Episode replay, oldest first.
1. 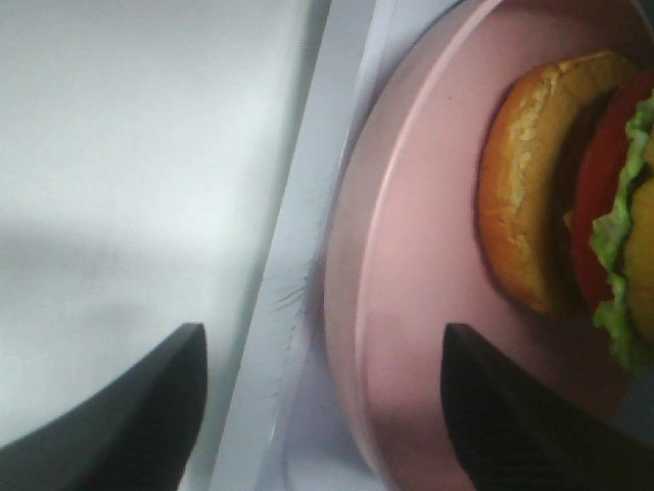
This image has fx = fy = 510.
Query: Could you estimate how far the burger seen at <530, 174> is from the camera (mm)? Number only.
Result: 198
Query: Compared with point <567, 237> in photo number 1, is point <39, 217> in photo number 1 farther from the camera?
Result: no
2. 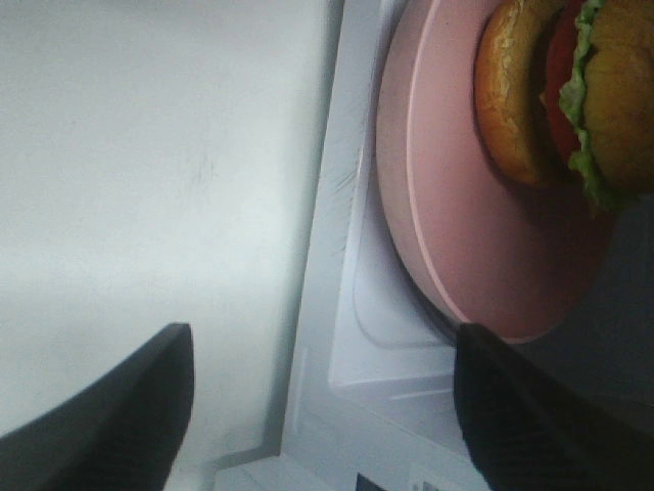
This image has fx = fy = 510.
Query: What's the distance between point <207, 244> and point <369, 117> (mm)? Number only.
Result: 94
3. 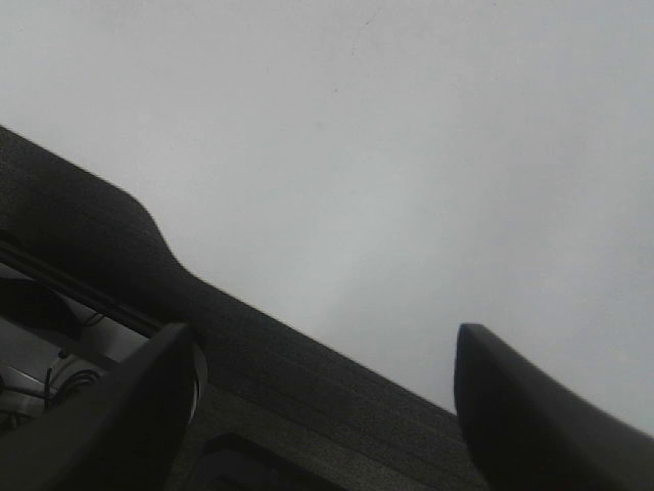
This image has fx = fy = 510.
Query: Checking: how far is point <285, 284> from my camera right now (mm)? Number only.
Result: 305
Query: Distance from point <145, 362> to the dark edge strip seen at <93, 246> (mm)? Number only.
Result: 1070
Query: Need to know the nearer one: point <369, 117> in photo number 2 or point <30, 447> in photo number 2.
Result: point <30, 447> in photo number 2
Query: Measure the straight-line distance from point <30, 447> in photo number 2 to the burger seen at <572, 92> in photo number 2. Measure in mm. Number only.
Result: 238
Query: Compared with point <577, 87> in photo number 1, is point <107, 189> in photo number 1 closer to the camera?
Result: yes
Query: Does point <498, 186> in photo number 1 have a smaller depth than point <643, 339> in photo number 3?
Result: yes
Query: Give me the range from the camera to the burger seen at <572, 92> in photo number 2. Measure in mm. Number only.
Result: 231
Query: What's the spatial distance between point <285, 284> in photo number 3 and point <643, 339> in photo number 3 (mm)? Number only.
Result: 228
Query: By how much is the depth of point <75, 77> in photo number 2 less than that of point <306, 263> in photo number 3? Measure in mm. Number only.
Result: 109
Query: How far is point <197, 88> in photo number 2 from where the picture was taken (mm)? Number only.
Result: 229
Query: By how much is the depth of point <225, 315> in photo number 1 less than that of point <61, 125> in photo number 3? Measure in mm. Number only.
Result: 92
